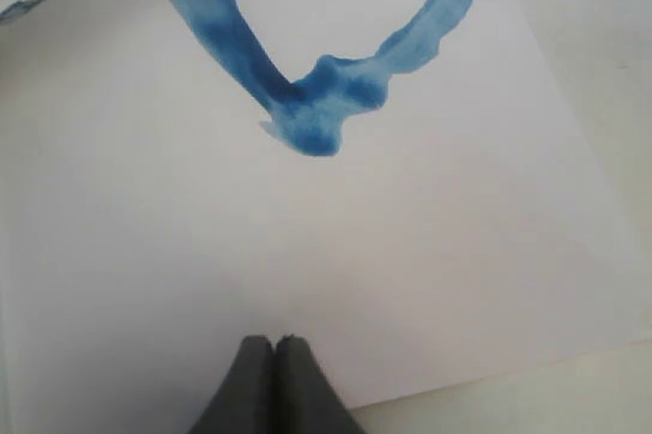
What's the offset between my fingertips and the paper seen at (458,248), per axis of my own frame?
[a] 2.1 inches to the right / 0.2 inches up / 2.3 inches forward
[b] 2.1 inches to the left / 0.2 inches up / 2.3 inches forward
[a] 2.1 inches to the right / 0.2 inches up / 2.3 inches forward
